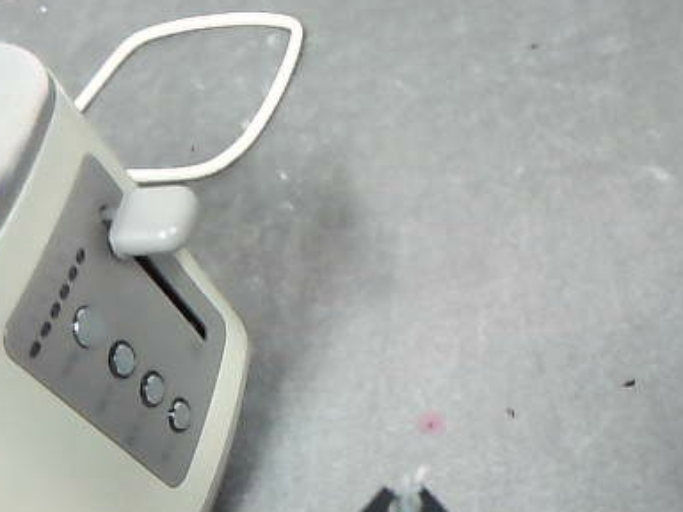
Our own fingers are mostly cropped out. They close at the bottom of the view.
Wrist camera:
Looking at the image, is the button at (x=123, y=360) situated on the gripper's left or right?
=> I'd say left.
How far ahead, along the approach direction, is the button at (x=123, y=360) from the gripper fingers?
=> 15.1 cm along the approach axis.
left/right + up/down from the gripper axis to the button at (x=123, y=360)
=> Go 10.5 cm to the left and 3.6 cm down.
